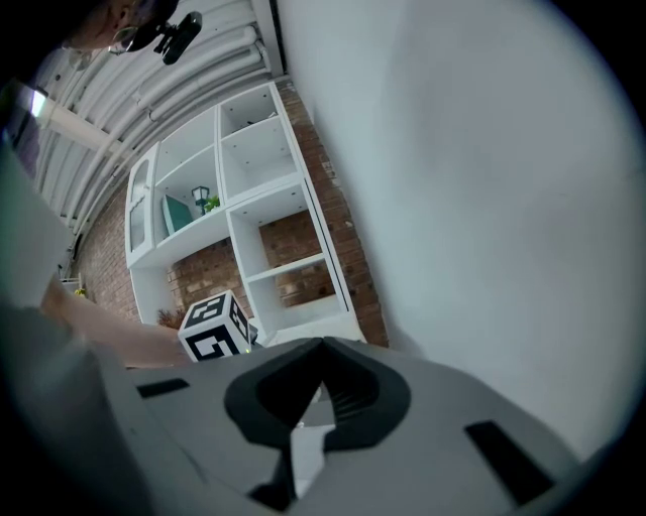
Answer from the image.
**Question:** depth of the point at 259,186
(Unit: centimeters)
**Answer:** 44.7

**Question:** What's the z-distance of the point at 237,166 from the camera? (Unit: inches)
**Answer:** 22.9

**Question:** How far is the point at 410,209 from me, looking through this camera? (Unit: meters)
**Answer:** 0.312

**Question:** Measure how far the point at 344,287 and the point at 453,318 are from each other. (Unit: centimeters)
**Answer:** 28.6

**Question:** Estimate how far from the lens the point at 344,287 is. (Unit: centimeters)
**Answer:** 43.5

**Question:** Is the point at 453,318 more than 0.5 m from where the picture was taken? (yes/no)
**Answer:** no

